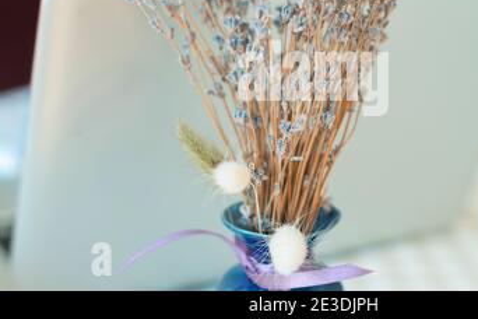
**Question:** Say the depth of the blue glass vase.
A) 65.5cm
B) 130.1cm
C) 33.0cm
**Answer:** A

**Question:** Say the depth of the purple ribbon.
A) 103.6cm
B) 66.5cm
**Answer:** B

**Question:** Say the depth of the dried lavender bouquet.
A) 62.3cm
B) 261.7cm
C) 127.6cm
D) 536.5cm
**Answer:** A

**Question:** Say the depth of the silver laptop.
A) 122.3cm
B) 70.7cm
C) 211.3cm
**Answer:** B

**Question:** Find the true width of the purple ribbon.
A) 1.1cm
B) 2.3cm
**Answer:** A

